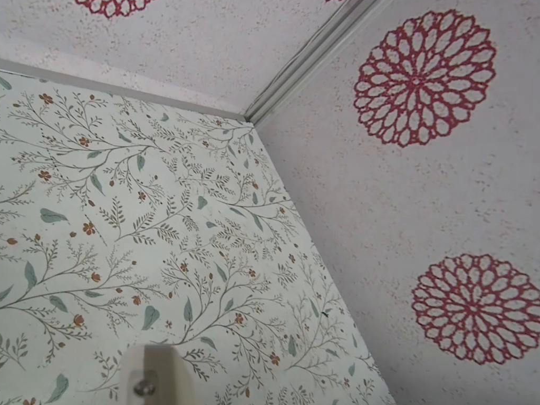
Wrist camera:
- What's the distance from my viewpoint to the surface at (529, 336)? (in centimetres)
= 65.8
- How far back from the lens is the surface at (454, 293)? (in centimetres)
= 71.0
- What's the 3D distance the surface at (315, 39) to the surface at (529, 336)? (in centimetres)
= 60.7
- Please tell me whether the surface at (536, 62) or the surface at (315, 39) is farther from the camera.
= surface at (315, 39)
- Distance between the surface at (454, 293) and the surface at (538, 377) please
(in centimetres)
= 14.5
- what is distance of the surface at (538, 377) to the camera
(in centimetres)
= 65.1
